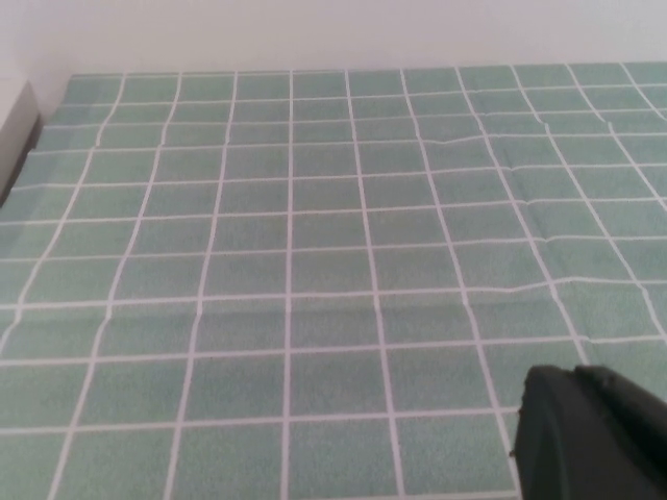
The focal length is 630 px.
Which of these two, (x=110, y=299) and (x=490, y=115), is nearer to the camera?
(x=110, y=299)

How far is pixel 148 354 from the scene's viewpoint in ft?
1.035

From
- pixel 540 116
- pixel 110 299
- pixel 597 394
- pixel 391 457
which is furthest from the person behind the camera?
pixel 540 116

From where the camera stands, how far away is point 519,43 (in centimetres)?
53.0

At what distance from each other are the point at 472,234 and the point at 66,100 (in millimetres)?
354

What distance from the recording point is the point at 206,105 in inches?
19.92

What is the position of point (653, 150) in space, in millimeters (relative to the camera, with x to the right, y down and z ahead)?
(220, -73, 429)

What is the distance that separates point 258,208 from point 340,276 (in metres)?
0.084

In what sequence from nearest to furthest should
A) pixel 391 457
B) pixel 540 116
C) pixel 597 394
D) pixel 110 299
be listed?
1. pixel 597 394
2. pixel 391 457
3. pixel 110 299
4. pixel 540 116

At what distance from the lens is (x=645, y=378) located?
0.292 meters

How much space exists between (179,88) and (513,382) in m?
0.372

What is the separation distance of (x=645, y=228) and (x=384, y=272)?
0.157m

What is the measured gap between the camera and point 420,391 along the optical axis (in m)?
0.289

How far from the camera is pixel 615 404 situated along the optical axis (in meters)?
0.096

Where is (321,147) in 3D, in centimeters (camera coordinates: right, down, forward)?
(-0.4, -8.0, 45.4)

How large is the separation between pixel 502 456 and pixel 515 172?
0.216 metres

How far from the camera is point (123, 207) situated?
41.0 cm

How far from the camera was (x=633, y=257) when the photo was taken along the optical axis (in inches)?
13.93

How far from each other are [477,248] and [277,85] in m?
0.249

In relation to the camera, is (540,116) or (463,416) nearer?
(463,416)

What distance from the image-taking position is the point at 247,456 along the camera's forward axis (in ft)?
0.882

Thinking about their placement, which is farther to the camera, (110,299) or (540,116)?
(540,116)

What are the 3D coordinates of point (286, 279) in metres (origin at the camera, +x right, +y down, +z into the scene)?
(-0.023, 0.012, 0.351)
